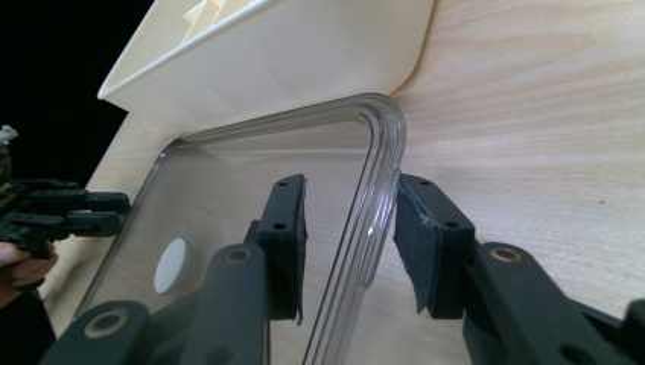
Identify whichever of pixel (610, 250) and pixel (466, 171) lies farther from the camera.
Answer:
pixel (466, 171)
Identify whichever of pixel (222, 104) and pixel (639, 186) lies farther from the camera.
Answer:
pixel (222, 104)
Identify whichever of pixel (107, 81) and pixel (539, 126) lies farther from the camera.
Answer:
pixel (107, 81)
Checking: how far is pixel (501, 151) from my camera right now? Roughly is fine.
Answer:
123 mm
